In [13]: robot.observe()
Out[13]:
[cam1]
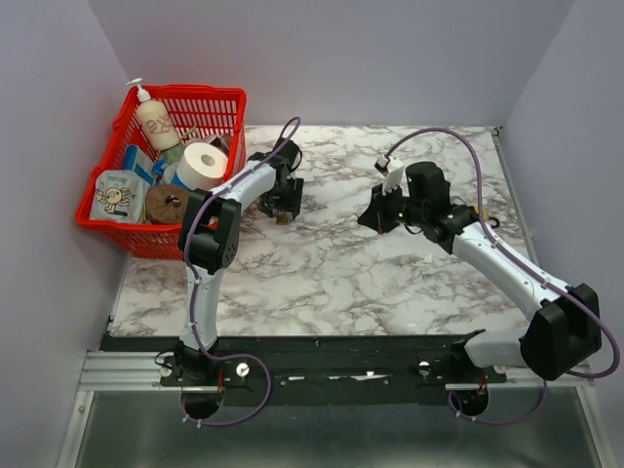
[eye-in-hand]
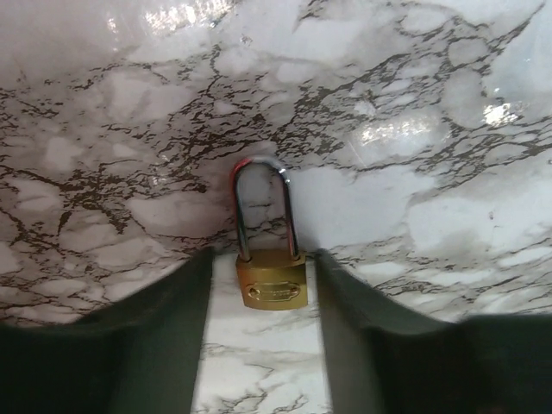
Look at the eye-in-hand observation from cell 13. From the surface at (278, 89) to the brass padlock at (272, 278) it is seventy-six millimetres.
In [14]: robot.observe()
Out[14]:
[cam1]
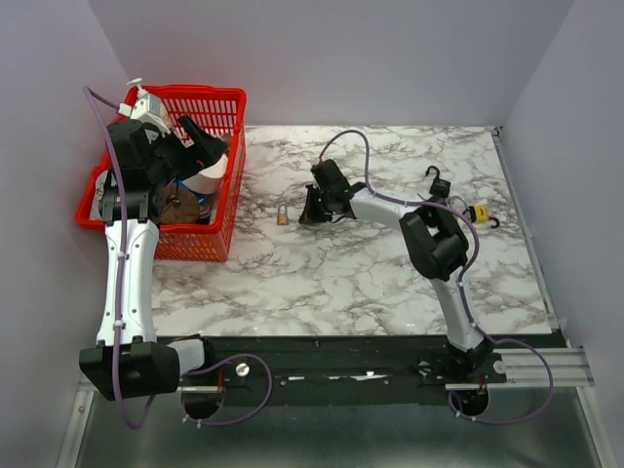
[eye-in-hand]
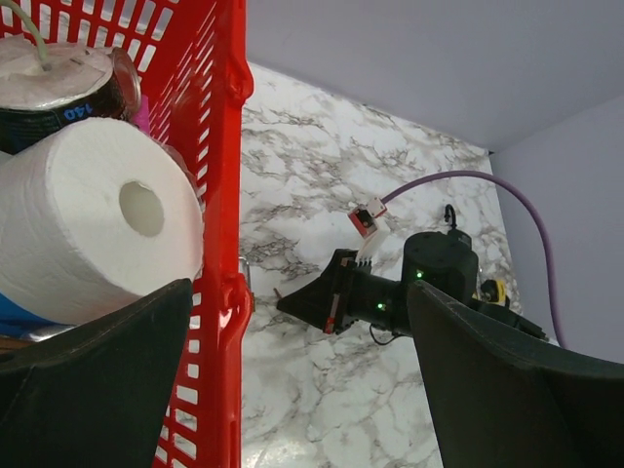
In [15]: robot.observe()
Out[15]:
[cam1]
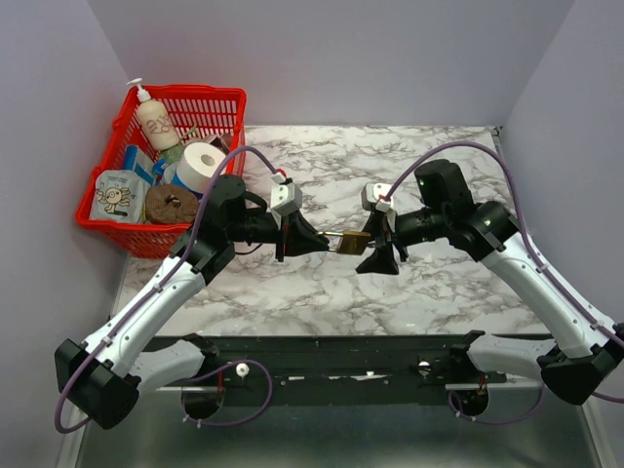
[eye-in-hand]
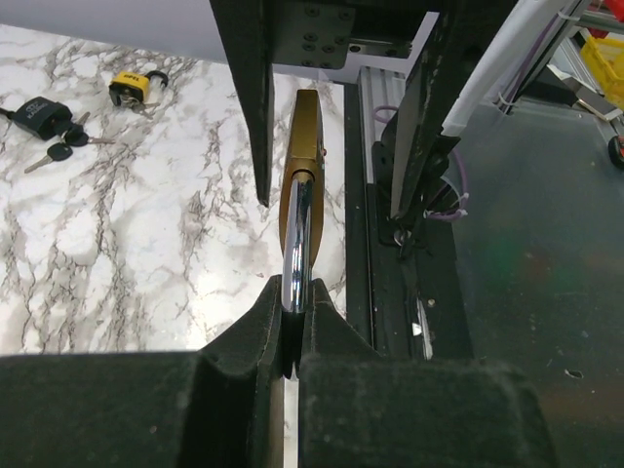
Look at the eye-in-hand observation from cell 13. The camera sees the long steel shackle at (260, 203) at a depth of one hundred thirty-eight millimetres.
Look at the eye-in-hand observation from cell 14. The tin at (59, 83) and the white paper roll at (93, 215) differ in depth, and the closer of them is the white paper roll.
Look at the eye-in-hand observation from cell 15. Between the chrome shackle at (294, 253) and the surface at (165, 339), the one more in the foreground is the chrome shackle at (294, 253).
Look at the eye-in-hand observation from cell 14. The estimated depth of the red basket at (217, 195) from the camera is two hundred fifty-nine millimetres.
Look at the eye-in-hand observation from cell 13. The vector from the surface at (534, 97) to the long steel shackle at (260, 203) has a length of one hundred six millimetres.
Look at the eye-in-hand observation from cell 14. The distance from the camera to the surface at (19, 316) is two hundred four millimetres.
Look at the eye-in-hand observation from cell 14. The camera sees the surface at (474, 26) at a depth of five hundred seventy-five millimetres.
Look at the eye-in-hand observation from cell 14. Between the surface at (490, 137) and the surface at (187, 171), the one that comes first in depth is the surface at (187, 171).
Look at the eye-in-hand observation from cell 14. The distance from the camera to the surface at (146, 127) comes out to four hundred twenty millimetres.
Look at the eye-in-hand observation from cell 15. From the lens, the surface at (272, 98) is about one hundred seventy-one millimetres away.
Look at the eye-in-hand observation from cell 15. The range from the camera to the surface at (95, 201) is four hundred eighty-seven millimetres.
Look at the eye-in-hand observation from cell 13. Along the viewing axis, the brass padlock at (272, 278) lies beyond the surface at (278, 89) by thirty millimetres.
